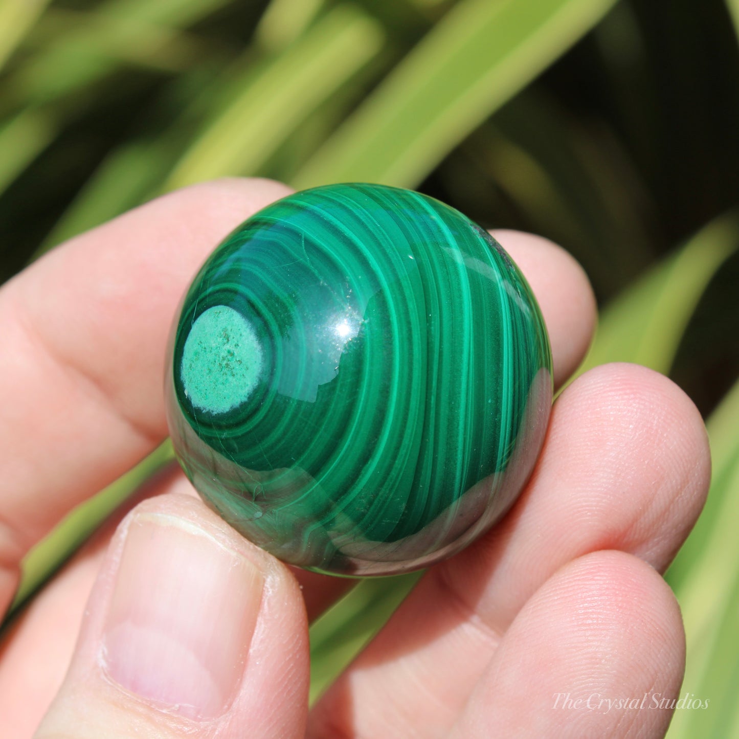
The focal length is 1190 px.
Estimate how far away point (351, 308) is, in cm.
9.6
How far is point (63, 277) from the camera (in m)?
0.12
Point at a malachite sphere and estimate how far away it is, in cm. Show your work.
Location: (358, 379)
Endpoints: (335, 187), (385, 571)
Apparent span = √((385 - 335)² + (571 - 187)²) = 387 px
True span ≈ 3.2 cm
Distance from the camera = focal length · true span / apparent span = 1190 · 3.2 / 387 = 9.8 cm
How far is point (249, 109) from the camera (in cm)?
14.2
